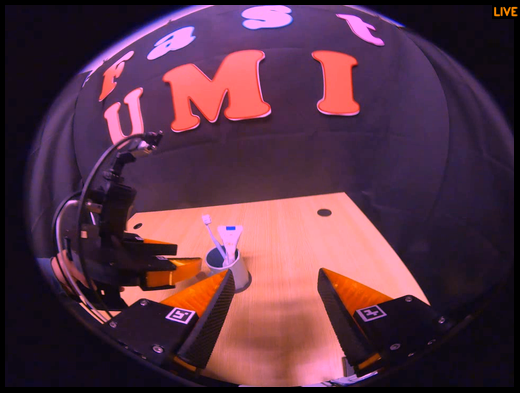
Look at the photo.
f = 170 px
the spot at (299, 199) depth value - 65.4 centimeters
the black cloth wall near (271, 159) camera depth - 58.1 centimeters
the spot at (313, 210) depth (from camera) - 56.8 centimeters
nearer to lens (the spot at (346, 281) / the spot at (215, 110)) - The spot at (346, 281)
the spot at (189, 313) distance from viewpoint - 6.8 centimeters
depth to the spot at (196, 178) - 64.4 centimeters
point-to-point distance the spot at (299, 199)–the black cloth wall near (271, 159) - 21.3 centimeters
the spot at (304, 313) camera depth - 23.7 centimeters
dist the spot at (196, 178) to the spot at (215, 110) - 31.0 centimeters
